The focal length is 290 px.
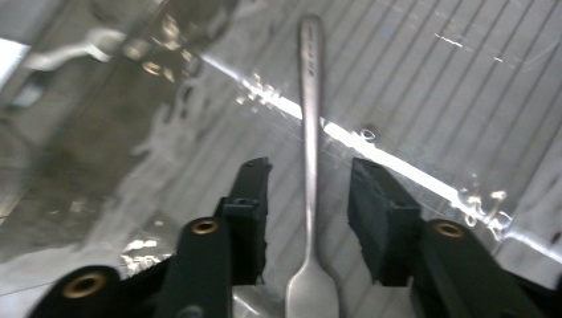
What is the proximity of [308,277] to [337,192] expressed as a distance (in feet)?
0.141

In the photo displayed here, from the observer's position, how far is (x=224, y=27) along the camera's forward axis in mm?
167

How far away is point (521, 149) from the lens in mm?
136

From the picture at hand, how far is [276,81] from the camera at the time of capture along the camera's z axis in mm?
159

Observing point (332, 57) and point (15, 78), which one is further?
point (15, 78)

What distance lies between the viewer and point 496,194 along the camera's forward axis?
0.134 meters

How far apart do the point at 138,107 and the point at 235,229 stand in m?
0.124

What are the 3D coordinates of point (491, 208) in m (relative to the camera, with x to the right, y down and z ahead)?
(0.098, 0.023, 0.133)

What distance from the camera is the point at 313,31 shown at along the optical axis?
0.161 meters

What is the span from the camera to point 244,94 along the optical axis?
6.27 inches

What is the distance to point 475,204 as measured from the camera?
135mm

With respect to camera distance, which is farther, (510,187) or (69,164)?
(69,164)

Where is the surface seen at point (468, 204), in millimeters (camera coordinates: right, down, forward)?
(89, 22, 135)

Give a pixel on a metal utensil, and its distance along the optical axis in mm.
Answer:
[312,119], 151 mm

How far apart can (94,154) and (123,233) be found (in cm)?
4.9

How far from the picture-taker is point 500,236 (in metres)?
0.130

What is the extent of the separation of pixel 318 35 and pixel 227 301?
148mm
